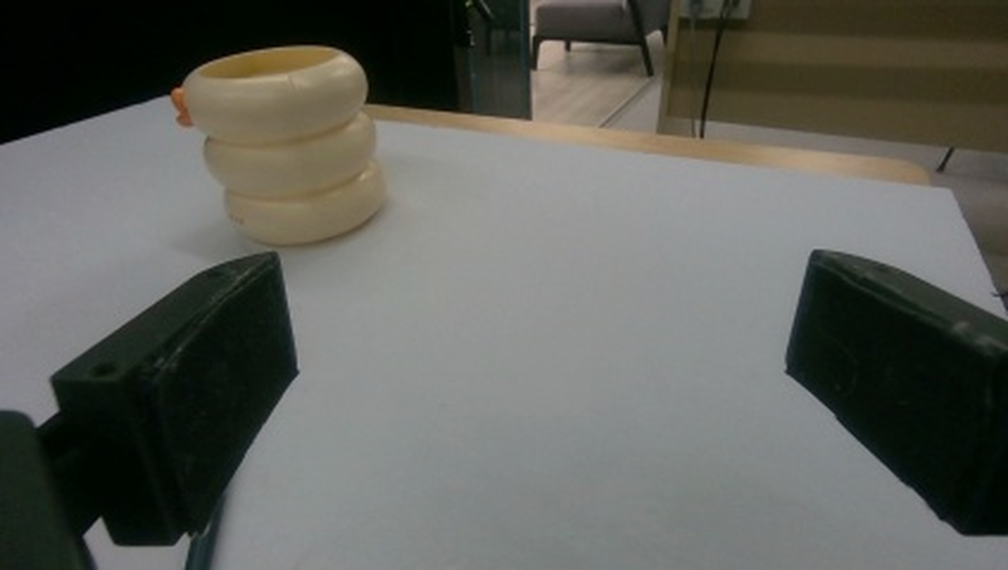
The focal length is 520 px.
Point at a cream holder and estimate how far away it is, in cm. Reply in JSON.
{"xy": [272, 100], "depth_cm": 26.8}
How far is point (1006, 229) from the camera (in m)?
1.546
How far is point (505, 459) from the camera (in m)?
0.189
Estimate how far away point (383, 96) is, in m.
1.469
